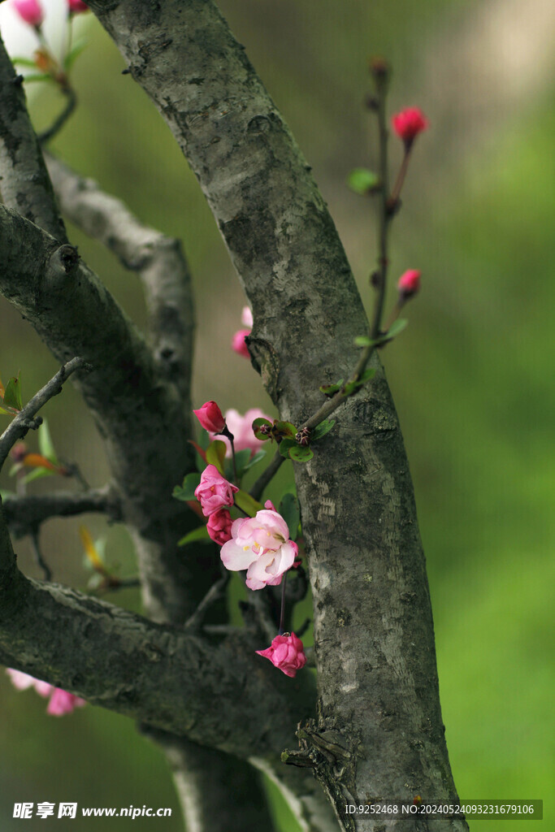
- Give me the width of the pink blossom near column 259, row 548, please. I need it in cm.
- About 3.8 cm.
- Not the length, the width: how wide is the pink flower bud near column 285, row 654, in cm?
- About 1.9 cm.
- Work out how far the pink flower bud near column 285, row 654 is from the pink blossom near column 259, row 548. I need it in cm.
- About 5.3 cm.
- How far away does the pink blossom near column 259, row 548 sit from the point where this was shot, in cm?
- About 42.8 cm.
